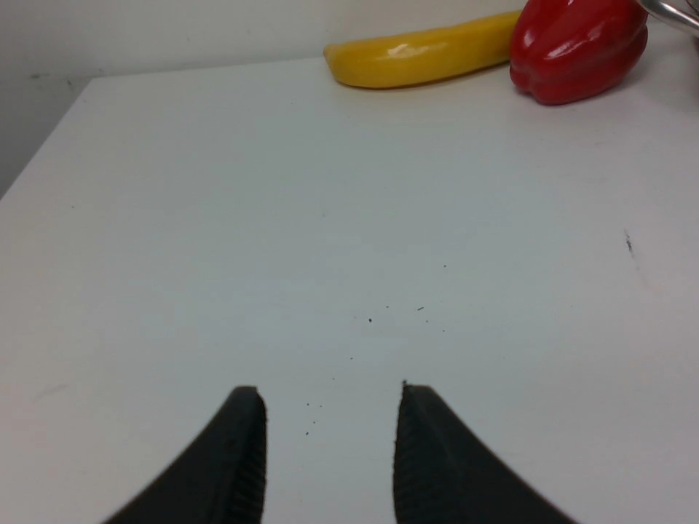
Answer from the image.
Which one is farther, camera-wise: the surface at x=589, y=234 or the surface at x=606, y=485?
The surface at x=589, y=234
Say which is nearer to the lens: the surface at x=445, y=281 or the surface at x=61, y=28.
The surface at x=445, y=281
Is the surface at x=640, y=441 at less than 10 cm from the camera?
No
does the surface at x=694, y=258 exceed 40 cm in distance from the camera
No
